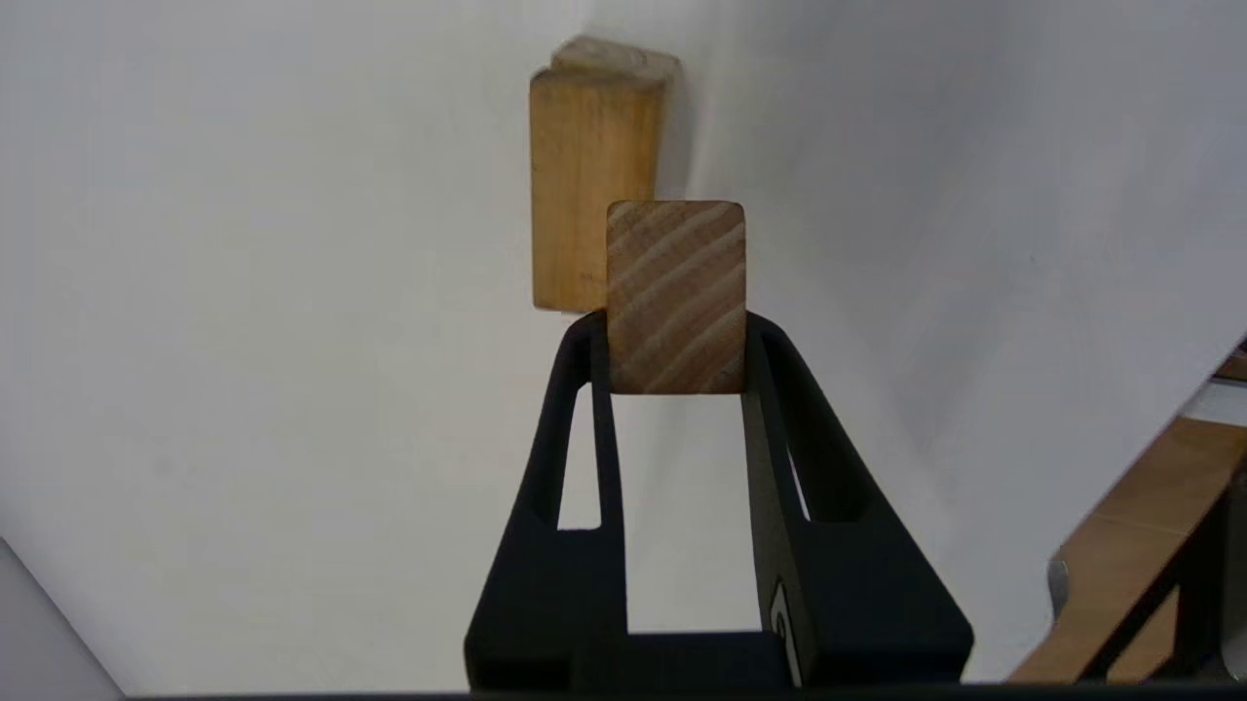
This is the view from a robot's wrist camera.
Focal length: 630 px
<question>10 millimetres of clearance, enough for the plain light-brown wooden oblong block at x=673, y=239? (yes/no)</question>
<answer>No.</answer>
